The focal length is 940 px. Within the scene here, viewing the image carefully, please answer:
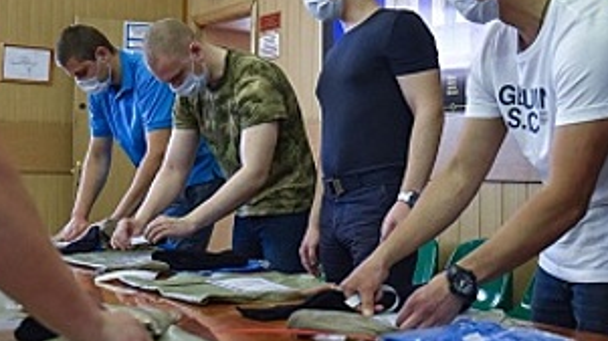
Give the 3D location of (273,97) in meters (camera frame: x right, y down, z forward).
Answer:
(-0.09, -0.22, 2.84)

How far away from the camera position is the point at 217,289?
205 centimetres

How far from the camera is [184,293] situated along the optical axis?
199 cm

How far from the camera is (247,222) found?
116 inches

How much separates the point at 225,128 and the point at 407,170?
737 millimetres

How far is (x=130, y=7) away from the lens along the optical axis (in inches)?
252

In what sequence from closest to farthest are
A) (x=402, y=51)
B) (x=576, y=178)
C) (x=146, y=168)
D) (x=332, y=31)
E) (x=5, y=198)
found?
(x=5, y=198) → (x=576, y=178) → (x=402, y=51) → (x=146, y=168) → (x=332, y=31)

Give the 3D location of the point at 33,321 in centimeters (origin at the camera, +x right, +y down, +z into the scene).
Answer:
(-39, 22, 140)

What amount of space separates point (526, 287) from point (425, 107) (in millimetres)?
1273

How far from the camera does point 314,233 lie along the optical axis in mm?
2769

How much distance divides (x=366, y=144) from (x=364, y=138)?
0.7 inches

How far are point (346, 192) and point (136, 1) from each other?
13.6ft

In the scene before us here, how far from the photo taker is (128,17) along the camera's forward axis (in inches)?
252

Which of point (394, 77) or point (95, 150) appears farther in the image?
point (95, 150)

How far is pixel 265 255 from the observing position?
9.64 feet

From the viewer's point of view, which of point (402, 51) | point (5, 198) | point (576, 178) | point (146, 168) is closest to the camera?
point (5, 198)

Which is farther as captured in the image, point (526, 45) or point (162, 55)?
point (162, 55)

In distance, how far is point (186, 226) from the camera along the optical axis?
2.75 m

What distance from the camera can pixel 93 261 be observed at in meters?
2.60

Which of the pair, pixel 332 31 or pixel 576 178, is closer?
pixel 576 178

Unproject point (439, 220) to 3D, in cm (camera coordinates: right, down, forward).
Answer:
(28, 10, 195)

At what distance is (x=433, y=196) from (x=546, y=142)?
0.88 ft

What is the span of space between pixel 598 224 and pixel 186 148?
176cm
